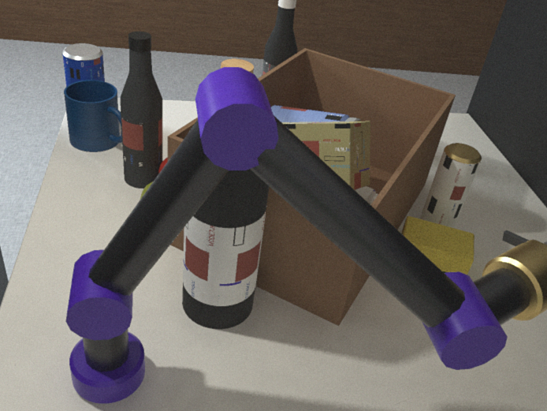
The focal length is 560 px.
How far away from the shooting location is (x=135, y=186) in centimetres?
86.7

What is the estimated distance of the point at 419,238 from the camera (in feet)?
2.575

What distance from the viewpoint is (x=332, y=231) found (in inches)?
17.59

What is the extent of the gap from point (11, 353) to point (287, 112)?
477 mm

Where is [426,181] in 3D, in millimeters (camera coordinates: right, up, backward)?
(261, 40, -967)

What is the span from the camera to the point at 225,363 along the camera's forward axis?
0.627 m

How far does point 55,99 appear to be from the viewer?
271.8 cm

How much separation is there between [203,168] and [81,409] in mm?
300

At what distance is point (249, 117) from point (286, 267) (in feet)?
1.038

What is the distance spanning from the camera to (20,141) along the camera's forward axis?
238.7 centimetres

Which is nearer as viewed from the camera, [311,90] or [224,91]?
[224,91]

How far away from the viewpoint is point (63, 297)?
675mm

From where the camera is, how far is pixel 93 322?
0.501 metres

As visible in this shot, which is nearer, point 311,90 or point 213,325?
point 213,325

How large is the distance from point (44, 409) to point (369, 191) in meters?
0.486

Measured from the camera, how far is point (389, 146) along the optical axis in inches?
37.80

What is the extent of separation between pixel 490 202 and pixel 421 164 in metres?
0.212

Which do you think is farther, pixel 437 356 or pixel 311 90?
pixel 311 90

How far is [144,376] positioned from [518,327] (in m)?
0.470

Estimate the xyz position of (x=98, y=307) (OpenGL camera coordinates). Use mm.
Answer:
(-153, -89, -491)

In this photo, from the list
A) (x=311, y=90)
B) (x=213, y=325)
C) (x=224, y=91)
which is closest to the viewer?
(x=224, y=91)

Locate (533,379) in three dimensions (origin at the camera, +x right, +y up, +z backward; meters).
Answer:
(0.305, -0.204, -0.661)

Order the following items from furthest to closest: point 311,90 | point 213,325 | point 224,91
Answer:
1. point 311,90
2. point 213,325
3. point 224,91
